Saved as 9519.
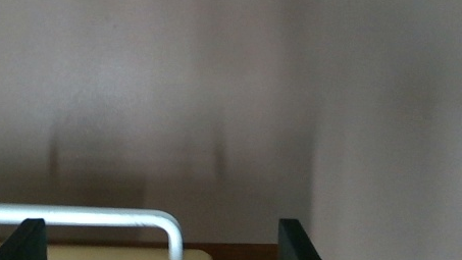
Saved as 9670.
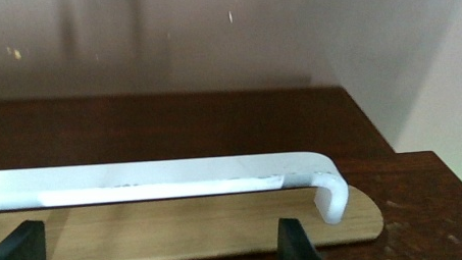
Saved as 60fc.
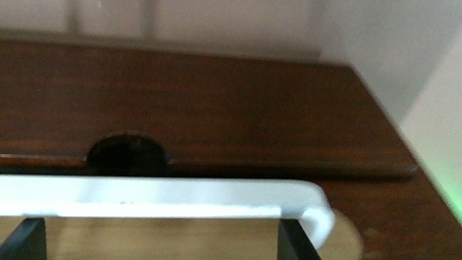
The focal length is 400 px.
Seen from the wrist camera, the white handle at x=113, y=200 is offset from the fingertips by 0.016 meters left.
